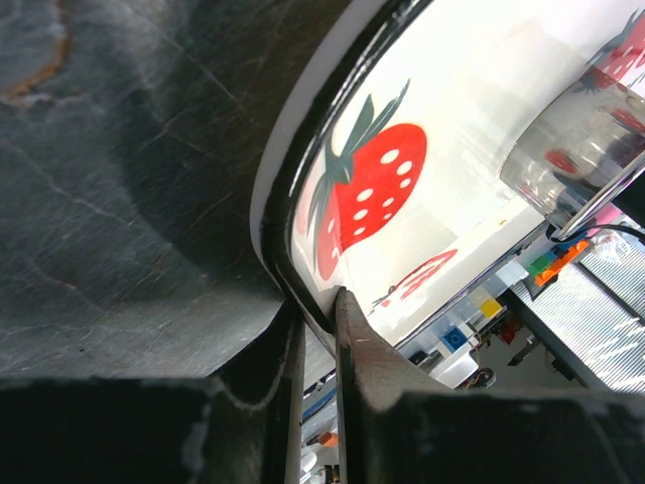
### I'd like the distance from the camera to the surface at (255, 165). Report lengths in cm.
Approx. 8.3 cm.

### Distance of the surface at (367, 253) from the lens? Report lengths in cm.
Approx. 15.3 cm.

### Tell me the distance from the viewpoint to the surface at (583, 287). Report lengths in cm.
Approx. 390.7 cm.

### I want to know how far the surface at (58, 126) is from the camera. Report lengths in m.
Approx. 0.052 m.

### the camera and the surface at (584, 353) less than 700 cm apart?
Yes.

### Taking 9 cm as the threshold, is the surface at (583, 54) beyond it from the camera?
Yes.

